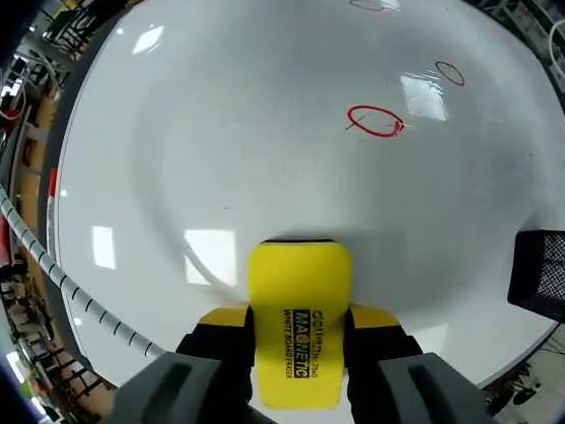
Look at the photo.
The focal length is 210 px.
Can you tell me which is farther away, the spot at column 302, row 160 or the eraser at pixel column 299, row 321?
spot at column 302, row 160

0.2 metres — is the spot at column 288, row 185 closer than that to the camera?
yes

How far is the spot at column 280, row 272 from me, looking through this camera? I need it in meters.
0.091

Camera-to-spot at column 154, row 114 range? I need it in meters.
0.139

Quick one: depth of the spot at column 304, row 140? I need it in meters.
0.126

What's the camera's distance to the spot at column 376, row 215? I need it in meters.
0.119

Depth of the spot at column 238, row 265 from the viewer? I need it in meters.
0.126

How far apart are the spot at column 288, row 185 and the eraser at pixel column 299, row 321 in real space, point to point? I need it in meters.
0.075

